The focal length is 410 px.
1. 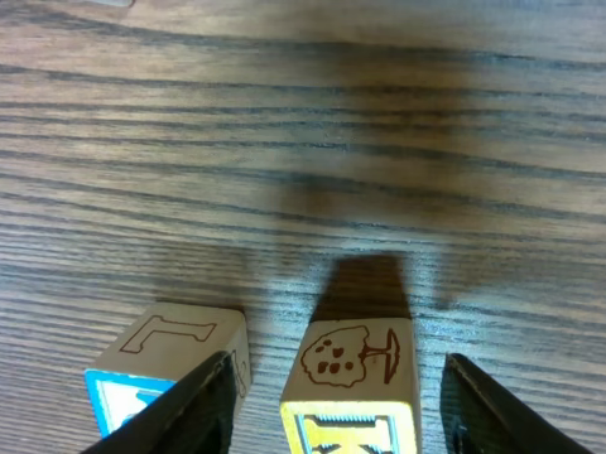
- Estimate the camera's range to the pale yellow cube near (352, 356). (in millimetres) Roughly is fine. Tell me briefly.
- Approximately 99 mm.
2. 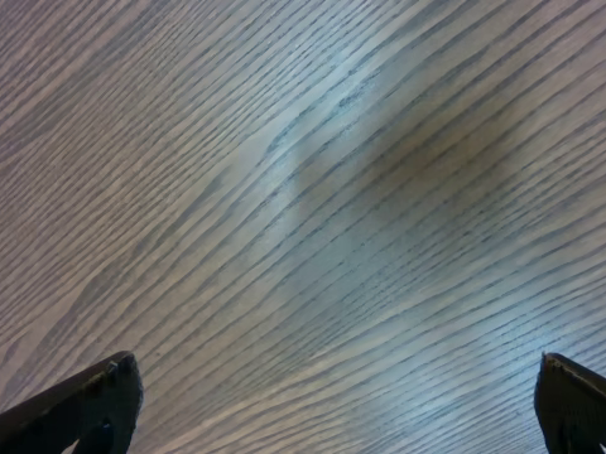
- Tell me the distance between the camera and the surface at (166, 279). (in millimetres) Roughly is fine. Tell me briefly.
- 257 mm or so.
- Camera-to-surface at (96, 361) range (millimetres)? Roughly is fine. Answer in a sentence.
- I'd estimate 286 mm.
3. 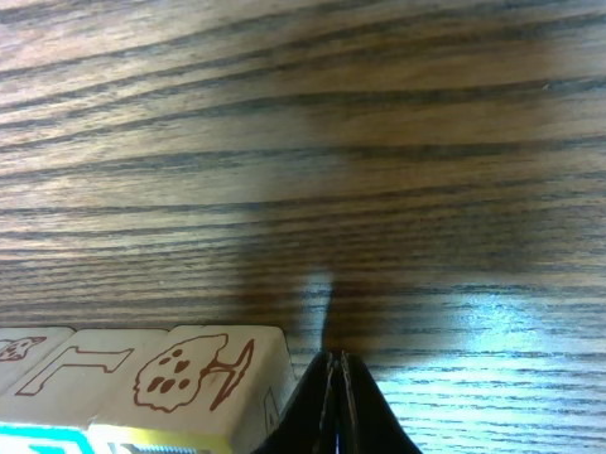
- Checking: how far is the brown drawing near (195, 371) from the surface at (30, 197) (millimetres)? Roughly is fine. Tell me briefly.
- Close to 56 mm.
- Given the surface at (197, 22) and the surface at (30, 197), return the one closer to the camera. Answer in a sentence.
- That's the surface at (197, 22).
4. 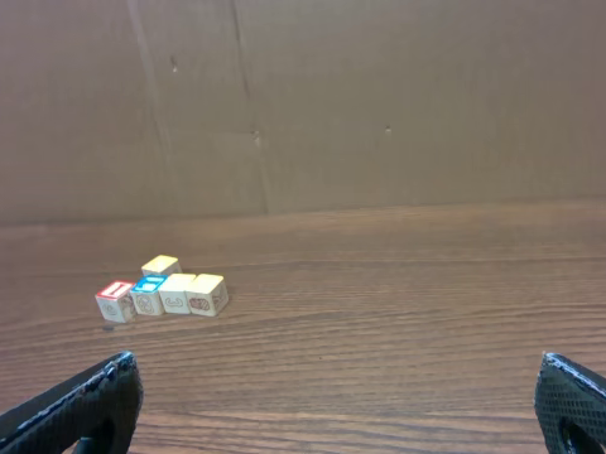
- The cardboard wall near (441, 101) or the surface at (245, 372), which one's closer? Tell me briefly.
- Closer: the surface at (245, 372)
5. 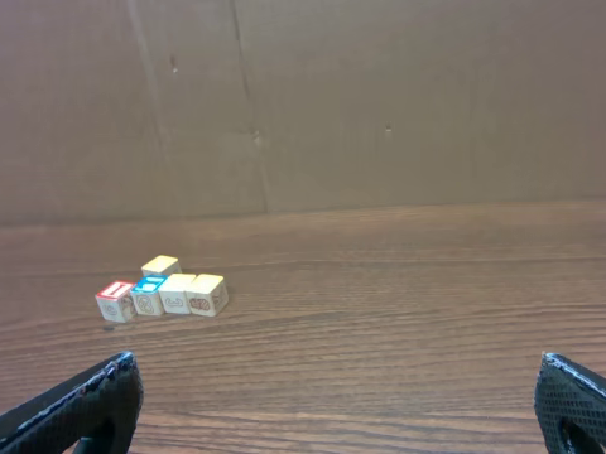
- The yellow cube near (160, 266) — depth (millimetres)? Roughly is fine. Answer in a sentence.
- That's 477 mm.
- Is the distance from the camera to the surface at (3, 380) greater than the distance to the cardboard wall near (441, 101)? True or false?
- False
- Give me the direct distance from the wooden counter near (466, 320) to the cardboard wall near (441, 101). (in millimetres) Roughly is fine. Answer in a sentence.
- It comes to 311 mm.
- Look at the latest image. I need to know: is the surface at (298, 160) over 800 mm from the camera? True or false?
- False
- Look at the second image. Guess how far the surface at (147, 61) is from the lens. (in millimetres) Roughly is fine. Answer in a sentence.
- It's 221 mm away.
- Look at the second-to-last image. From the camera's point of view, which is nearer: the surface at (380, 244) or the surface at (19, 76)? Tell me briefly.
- The surface at (380, 244), it seems.
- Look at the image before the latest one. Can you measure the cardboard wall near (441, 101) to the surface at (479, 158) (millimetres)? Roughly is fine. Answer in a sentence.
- It comes to 100 mm.
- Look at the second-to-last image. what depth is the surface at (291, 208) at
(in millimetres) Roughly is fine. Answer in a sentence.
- I'd say 650 mm.
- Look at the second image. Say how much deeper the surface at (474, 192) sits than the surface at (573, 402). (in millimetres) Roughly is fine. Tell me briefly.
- Something like 130 mm.
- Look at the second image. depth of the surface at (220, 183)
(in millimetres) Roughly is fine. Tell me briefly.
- About 232 mm from the camera.
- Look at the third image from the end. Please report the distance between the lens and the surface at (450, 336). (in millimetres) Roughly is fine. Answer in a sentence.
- Its depth is about 86 mm.
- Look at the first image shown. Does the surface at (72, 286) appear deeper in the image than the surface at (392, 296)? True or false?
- True
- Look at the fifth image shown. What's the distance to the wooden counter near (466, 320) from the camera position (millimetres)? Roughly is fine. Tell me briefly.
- About 368 mm.
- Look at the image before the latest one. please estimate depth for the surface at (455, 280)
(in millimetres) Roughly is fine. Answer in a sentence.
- That's 427 mm.
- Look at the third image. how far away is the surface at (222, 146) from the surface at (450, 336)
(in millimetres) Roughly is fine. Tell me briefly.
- ~62 mm
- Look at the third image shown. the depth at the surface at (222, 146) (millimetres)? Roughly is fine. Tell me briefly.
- Maybe 82 mm.
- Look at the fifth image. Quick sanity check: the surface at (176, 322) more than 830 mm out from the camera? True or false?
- False
